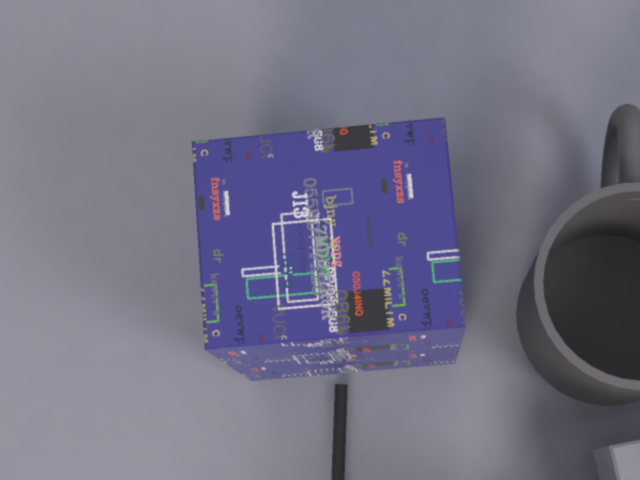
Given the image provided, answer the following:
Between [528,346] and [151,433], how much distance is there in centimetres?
15.0

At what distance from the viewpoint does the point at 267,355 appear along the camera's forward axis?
0.440 meters

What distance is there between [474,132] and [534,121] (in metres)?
0.024

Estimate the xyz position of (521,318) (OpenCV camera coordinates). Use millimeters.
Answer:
(75, 29, 500)

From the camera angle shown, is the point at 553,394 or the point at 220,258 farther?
the point at 553,394

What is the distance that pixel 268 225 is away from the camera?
0.416 m

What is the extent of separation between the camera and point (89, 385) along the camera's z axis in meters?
0.531

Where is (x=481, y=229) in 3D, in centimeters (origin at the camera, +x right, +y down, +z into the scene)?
(6.4, -0.4, 53.1)

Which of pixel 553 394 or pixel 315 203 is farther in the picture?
pixel 553 394

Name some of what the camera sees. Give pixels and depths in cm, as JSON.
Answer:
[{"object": "box", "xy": [329, 250], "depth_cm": 41.3}]

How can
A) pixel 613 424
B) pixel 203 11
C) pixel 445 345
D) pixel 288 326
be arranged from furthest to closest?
pixel 203 11 → pixel 613 424 → pixel 445 345 → pixel 288 326

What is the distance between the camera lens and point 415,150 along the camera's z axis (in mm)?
417

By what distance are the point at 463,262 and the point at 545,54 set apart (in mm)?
92

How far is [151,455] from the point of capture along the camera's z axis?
0.524m

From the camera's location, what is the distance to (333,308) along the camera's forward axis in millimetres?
409

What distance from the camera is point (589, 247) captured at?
52.3cm

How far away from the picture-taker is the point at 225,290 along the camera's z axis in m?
0.413

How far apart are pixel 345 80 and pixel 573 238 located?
11.3 centimetres
